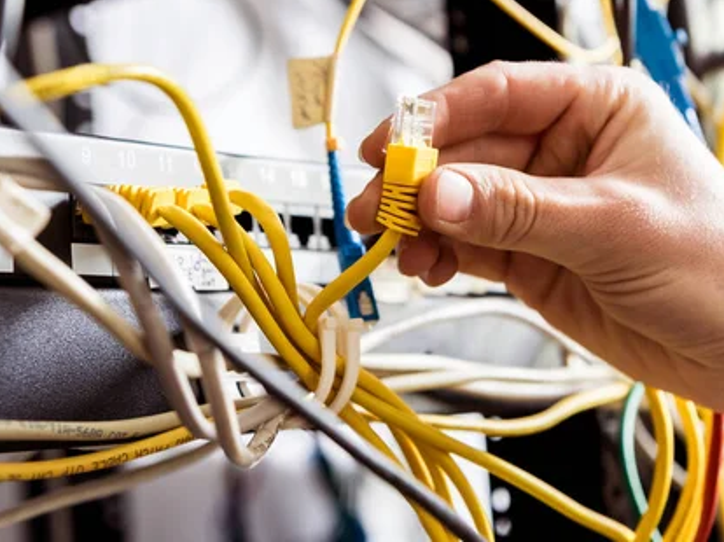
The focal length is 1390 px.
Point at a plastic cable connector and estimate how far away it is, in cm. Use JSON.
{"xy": [408, 165], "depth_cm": 35.0}
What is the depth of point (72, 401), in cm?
35.6
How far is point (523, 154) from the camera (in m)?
0.442
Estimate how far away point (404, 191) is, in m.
0.350
